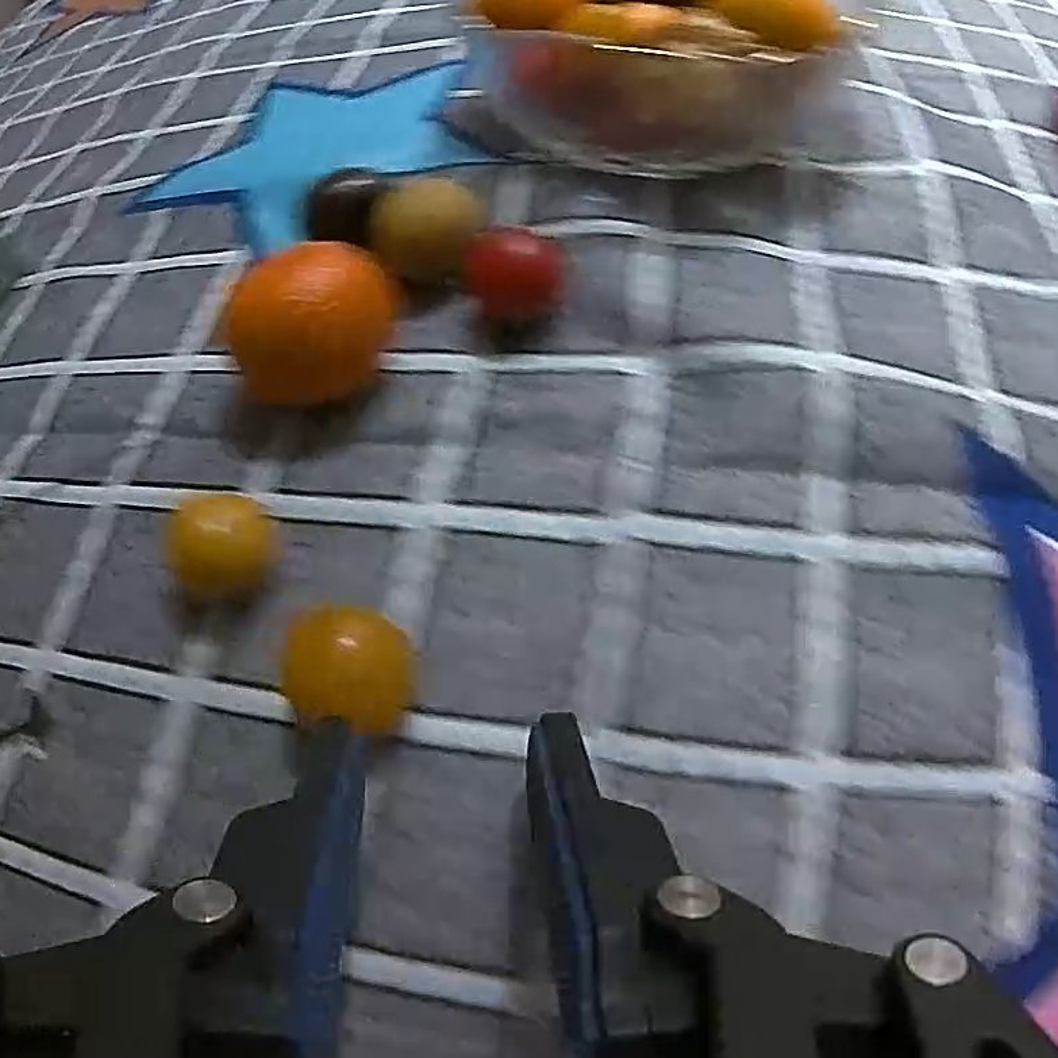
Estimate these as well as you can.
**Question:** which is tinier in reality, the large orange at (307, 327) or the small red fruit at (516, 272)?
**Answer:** the small red fruit

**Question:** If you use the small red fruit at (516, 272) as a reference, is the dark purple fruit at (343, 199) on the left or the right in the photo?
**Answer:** left

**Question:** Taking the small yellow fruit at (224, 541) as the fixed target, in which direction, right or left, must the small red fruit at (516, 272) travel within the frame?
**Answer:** left

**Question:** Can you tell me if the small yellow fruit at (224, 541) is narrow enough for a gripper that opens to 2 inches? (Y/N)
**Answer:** Y

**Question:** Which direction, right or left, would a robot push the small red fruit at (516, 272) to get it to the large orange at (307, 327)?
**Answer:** left

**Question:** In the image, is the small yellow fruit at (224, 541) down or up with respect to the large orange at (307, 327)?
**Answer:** down

